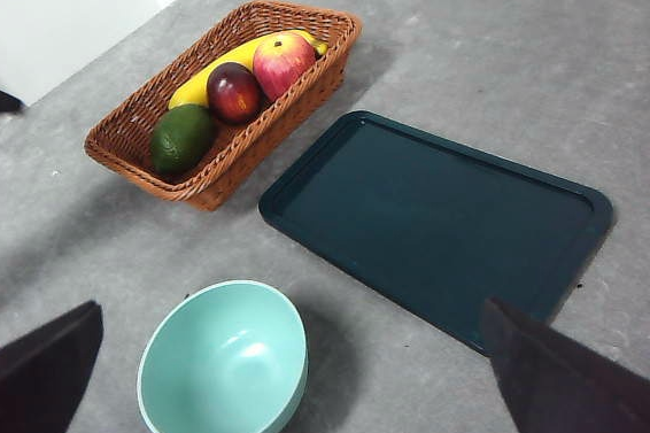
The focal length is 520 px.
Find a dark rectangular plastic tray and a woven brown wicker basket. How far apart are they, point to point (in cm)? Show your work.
Dark rectangular plastic tray: at (436, 223), depth ≈ 43.3 cm
Woven brown wicker basket: at (294, 102), depth ≈ 51.2 cm
Difference across the image ≈ 16.5 cm
Depth difference = 51.2 − 43.3 = 7.9 cm
Straight-line distance = √(difference across the image² + depth difference²) = √(16.5² + 7.9²) = 18.3 cm
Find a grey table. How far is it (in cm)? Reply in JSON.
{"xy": [466, 21], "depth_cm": 61.1}
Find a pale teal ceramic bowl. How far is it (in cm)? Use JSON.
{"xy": [224, 368], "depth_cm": 39.7}
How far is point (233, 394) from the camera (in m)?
0.382
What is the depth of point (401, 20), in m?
0.652
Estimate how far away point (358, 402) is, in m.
0.361
